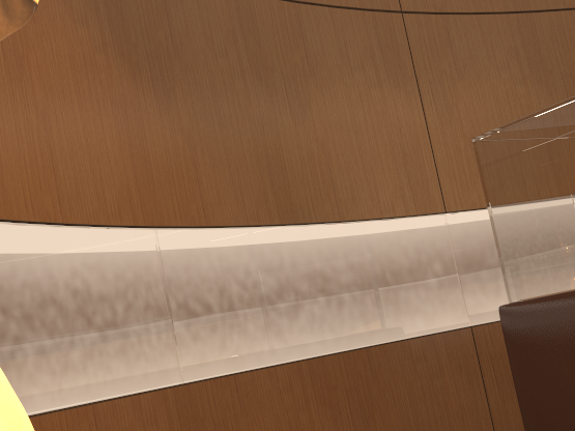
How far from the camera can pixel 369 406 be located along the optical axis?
2825 mm

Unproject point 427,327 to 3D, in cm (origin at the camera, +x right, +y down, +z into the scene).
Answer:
(46, 38, 308)

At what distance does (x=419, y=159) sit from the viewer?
3239mm

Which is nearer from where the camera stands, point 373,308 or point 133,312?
point 133,312

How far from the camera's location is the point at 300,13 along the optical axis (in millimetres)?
3052

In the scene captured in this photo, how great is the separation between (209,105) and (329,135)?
517 millimetres

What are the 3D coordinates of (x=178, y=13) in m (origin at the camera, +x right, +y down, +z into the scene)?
(-0.31, -0.58, 2.63)

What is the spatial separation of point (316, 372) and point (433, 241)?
2.44 feet

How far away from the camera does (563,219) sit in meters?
2.55

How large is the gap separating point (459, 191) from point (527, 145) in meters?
0.70

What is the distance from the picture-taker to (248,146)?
2722 mm

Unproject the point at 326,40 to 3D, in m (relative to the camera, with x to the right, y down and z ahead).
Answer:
(0.13, -0.58, 3.10)

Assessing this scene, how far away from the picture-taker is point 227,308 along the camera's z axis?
8.17 feet

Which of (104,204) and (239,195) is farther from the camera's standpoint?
(239,195)

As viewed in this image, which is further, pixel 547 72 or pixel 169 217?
pixel 547 72

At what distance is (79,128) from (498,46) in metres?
1.95

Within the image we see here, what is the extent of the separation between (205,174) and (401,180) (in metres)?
0.87

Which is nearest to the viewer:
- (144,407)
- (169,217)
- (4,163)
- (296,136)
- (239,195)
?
(4,163)

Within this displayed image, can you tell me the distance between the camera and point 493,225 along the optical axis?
2741 millimetres

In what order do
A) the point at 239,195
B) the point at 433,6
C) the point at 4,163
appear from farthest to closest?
the point at 433,6 > the point at 239,195 > the point at 4,163

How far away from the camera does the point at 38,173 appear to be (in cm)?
201

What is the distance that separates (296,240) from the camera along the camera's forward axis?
9.14 feet

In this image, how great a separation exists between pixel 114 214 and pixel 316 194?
854mm
